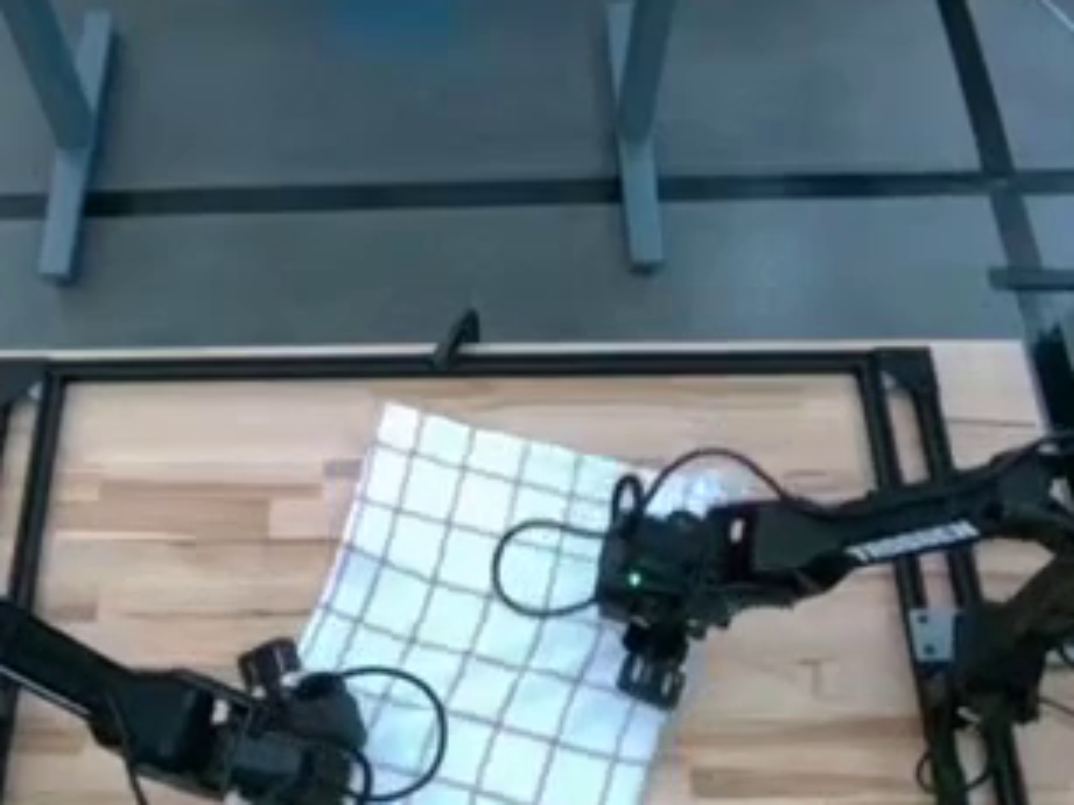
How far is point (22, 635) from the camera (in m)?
0.710
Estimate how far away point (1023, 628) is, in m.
0.831
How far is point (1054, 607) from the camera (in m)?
0.791
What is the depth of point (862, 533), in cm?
77.1
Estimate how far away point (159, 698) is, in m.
0.791
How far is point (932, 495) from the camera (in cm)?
73.6
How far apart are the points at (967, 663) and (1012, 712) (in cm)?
7.7
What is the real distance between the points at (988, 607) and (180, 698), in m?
0.639
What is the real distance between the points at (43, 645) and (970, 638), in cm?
70.5
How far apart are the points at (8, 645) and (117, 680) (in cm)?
8.8
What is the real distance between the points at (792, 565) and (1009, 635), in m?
0.193
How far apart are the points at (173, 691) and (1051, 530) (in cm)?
59.1
